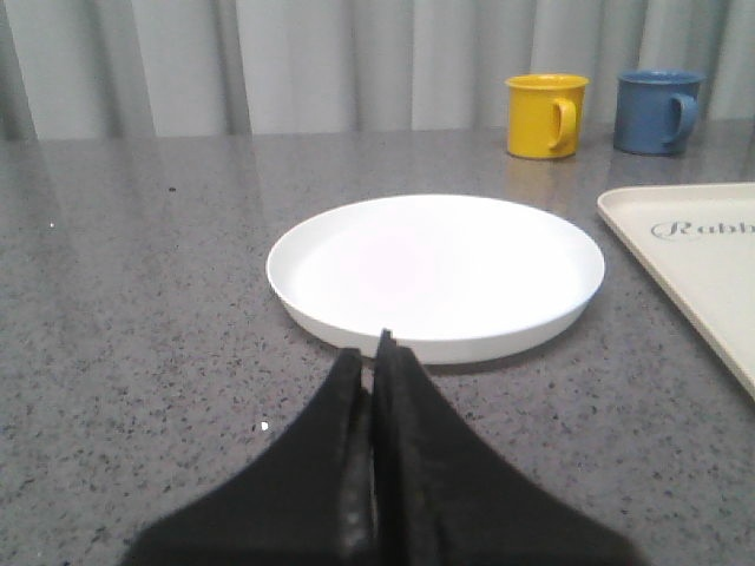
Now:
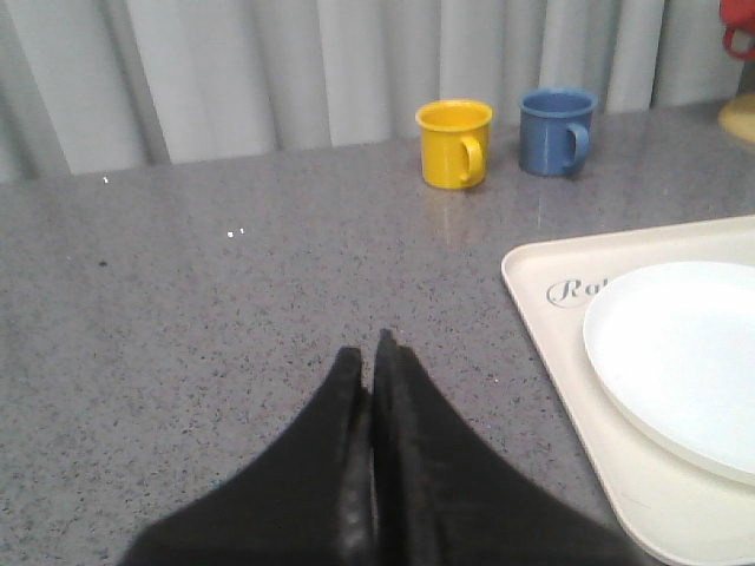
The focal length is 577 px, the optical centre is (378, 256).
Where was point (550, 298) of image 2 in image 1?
[656, 233]
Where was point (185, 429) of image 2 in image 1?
[235, 303]
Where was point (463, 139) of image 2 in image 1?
[556, 99]
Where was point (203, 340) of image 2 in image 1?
[264, 244]
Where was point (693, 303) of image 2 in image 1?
out of view
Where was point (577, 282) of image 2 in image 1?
[687, 223]
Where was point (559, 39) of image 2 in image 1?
[661, 31]
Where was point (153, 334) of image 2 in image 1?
[214, 238]
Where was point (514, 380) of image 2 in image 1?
[616, 290]
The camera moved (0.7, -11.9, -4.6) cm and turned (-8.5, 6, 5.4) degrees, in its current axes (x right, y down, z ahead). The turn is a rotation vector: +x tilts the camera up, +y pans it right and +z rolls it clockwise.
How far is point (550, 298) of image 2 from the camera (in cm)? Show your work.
Match in image 1: (656, 233)
Lens distortion: small
Corrected for the turn = (656, 233) rotated by (8.5, -6, -5.4) degrees = (582, 126)
Disparity in y = 126 - 298 = -172 px
Pixels from centre = 126 - 256 = -130 px
Depth = (focal length * move down - pixels from centre * move ahead) / disparity = (577 * (-11.9) - (-130) * (-4.6)) / (-172) = (-6866.3 - 598) / (-172) = -7464.3 / (-172) = 43.4 cm
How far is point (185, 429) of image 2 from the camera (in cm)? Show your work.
Match in image 1: (235, 303)
Lens distortion: small
Corrected for the turn = (235, 303) rotated by (8.5, -6, -5.4) degrees = (171, 234)
Disparity in y = 234 - 429 = -195 px
Pixels from centre = 234 - 256 = -22 px
Depth = (focal length * move down - pixels from centre * move ahead) / disparity = (577 * (-11.9) - (-22) * (-4.6)) / (-195) = (-6866.3 - 101.2) / (-195) = -6967.5 / (-195) = 35.7 cm
